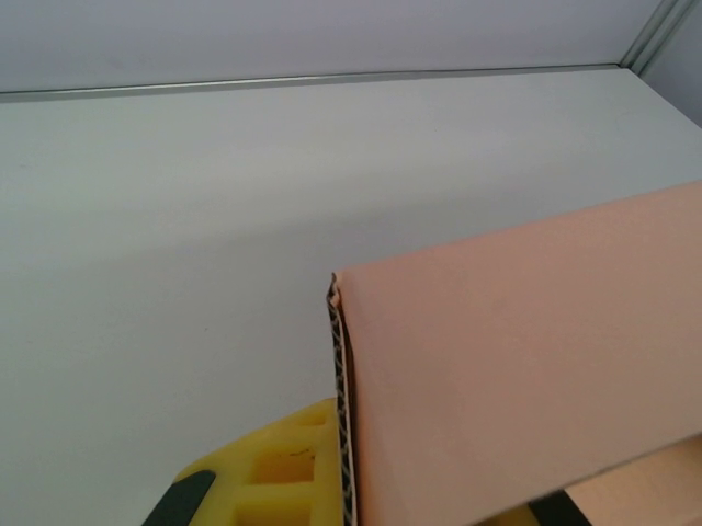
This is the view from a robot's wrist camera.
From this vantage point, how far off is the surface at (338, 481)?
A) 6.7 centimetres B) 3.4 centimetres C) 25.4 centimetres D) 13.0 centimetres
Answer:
A
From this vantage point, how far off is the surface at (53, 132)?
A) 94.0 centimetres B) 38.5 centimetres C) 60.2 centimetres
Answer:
B
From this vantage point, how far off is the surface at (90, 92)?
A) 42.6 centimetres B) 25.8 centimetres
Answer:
A
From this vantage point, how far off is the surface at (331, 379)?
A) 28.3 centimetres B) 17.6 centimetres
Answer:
A
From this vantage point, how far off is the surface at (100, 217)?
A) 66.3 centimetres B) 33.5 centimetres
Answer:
B
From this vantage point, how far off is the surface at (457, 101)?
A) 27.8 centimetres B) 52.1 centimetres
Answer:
B
